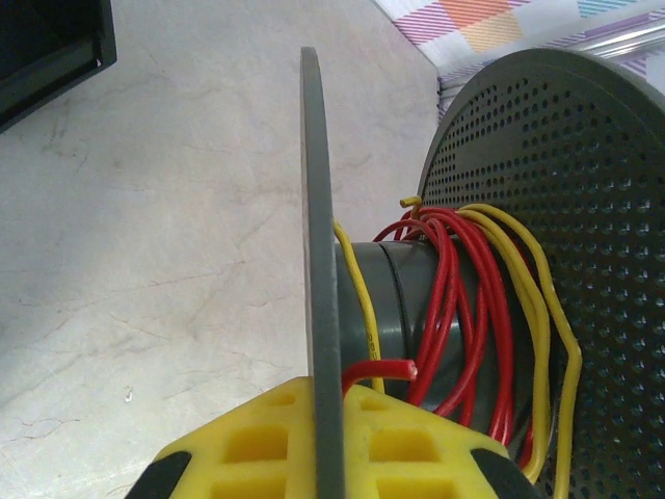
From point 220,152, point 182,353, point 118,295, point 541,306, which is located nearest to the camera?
point 541,306

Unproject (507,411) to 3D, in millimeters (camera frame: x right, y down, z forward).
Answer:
(52, 46, 116)

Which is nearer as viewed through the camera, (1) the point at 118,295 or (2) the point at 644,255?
(2) the point at 644,255

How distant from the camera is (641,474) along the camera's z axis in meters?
0.091

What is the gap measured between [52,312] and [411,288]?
0.274 meters

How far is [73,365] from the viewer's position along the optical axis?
0.295 metres

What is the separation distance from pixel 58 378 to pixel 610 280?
333 mm

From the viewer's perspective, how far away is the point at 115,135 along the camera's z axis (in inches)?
12.70

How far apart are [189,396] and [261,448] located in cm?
33.2

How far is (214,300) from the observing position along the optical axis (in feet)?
1.294

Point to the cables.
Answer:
(449, 308)

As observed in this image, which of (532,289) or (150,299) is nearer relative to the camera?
(532,289)

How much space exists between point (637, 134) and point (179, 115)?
358mm

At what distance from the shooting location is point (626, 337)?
3.64 inches

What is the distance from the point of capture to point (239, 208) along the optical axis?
1.379 ft

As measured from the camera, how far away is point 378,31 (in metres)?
0.651

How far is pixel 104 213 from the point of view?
1.033ft

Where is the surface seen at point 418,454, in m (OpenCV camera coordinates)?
(0.016, 0.035, 0.070)
